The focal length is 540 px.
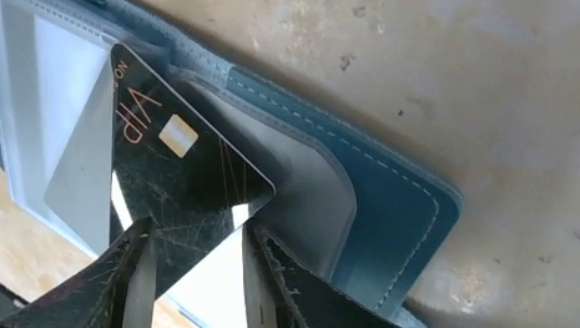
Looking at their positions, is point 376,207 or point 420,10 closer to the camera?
point 420,10

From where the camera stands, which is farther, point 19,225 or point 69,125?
point 19,225

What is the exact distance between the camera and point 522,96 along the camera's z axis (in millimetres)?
100

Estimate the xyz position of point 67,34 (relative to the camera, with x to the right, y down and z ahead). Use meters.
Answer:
(-0.060, -0.035, 0.139)

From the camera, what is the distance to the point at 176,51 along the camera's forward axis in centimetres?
13.1

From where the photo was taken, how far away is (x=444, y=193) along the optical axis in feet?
0.38

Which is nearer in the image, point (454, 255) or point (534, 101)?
point (534, 101)

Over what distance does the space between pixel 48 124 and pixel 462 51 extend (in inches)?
4.90

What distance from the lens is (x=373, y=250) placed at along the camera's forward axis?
5.11 inches

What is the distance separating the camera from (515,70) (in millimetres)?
99

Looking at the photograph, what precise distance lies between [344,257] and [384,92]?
0.142 ft

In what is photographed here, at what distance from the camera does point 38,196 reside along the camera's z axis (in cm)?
18.9

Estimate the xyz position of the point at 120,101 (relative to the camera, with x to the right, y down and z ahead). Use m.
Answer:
(-0.045, -0.016, 0.138)

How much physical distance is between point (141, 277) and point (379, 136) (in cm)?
5.8

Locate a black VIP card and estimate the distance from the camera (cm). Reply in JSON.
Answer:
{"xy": [185, 173], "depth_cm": 13.9}

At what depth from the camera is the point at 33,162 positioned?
0.590ft

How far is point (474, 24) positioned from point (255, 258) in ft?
0.21

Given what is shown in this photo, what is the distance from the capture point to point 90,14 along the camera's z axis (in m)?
0.14
